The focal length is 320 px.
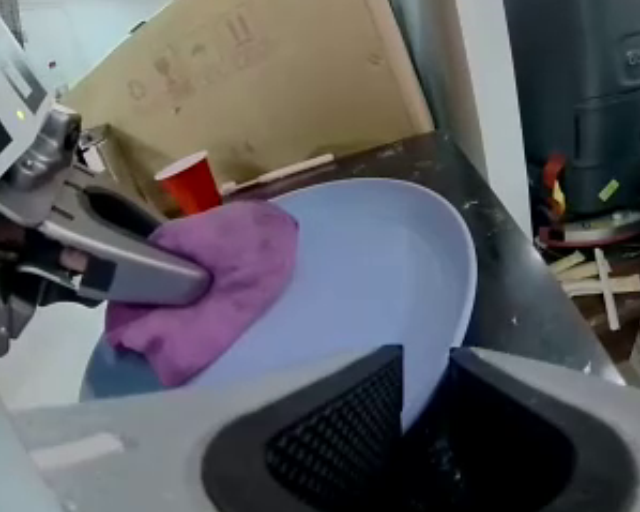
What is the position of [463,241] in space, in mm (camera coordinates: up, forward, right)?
(6, 147, 68)

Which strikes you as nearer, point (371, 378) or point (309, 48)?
point (371, 378)

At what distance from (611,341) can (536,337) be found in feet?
2.696

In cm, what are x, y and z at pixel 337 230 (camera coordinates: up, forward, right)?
(1.9, 24.5, 1.2)

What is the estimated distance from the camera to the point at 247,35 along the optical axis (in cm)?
35.0

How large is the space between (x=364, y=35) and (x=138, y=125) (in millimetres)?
358

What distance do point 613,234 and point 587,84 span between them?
421 mm

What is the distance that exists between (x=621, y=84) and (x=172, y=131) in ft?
2.983

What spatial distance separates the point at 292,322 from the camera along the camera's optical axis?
0.656ft

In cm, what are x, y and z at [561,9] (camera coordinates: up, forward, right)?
(53.9, 44.0, 49.7)

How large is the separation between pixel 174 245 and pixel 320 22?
29.9cm

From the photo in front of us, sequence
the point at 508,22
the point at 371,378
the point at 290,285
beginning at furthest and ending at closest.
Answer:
the point at 508,22, the point at 290,285, the point at 371,378

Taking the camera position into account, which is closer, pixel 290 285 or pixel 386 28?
pixel 290 285

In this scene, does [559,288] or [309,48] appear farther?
[309,48]

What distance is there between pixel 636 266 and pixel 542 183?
0.356 meters

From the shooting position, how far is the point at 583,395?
0.203ft

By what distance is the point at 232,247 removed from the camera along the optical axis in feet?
0.722

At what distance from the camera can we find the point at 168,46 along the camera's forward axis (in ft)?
1.226

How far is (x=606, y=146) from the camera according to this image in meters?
0.543

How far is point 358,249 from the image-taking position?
223 millimetres

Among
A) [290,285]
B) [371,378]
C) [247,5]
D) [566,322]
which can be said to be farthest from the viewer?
[247,5]

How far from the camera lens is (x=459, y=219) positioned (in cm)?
15.6

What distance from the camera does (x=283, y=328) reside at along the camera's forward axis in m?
0.198
